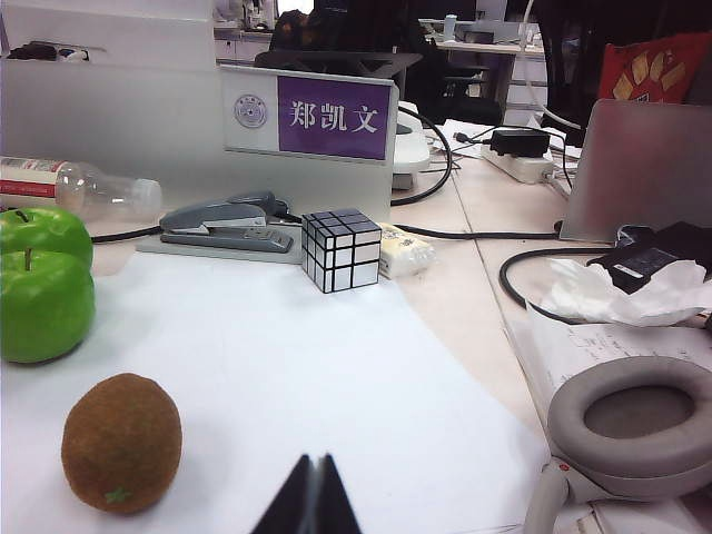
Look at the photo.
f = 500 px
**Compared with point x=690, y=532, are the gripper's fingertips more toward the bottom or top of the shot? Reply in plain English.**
The gripper's fingertips are nearer the top of the shot than point x=690, y=532.

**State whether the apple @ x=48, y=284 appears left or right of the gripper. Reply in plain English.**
I'd say left.

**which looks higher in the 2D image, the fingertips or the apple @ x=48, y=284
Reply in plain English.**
In the 2D image, the apple @ x=48, y=284 appears higher than the fingertips.

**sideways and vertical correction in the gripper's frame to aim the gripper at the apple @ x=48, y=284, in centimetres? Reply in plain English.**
You'd move 20.5 cm to the left and 10.6 cm down.

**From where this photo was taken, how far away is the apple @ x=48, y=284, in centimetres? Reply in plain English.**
The apple @ x=48, y=284 sits about 33.9 cm away.

